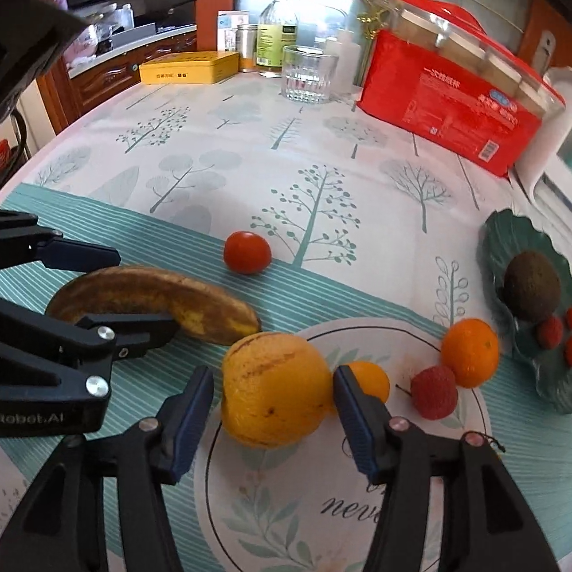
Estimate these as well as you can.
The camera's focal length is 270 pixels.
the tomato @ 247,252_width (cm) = 3.0
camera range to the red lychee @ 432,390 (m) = 0.127
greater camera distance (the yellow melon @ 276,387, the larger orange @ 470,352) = larger orange
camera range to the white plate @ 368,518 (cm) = 11.3
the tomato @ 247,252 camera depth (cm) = 16.3
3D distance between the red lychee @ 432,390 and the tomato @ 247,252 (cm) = 13.7
